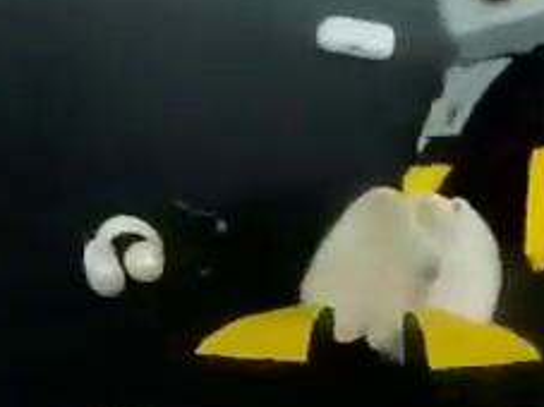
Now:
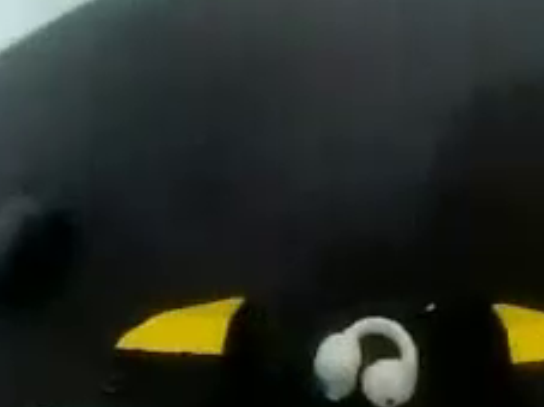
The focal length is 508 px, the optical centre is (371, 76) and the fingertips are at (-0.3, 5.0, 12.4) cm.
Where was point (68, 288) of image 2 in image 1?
out of view
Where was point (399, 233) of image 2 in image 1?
[174, 172]
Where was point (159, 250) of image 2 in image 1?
out of view
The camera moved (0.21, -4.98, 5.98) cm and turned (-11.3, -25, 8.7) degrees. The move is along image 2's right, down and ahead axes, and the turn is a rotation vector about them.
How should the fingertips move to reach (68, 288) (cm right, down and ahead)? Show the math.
Same point in image 1: out of view, so can't triangulate
Depth by eye ≈ 15.9 cm
Right of the camera ≈ -11.8 cm
Down from the camera ≈ 8.3 cm
From the fingertips = (right, down, depth) - fingertips = (-11.8, 8.3, 15.9) - (-0.3, 5.0, 12.4) = (-11.5, 3.3, 3.5) cm
Would the fingertips close on that exact spot? no
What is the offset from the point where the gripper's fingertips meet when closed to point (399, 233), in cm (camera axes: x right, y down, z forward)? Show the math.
Same point in image 1: (174, 172)
Lens distortion: significant, but it mostly cancels in the depth
With the camera's turn undone = (174, 172) rotated by (11.3, 25, -8.7) degrees = (414, 77)
Parallax in y = 77 - 233 = -156 px
Pixels from centre = 77 - 76 = 1 px
Depth = (focal length × move down - pixels from centre × move ahead) / parallax = (508 × (-4.98) - 1 × 5.98) / (-156) = (-2529.84 - 5.98) / (-156) = -2535.82 / (-156) = 16.3 cm
Right of the camera ≈ 0.9 cm
Down from the camera ≈ 5.2 cm
From the fingertips = (right, down, depth) - fingertips = (0.9, 5.2, 16.3) - (-0.3, 5.0, 12.4) = (1.2, 0.2, 3.9) cm
Would the fingertips close on that exact spot? no
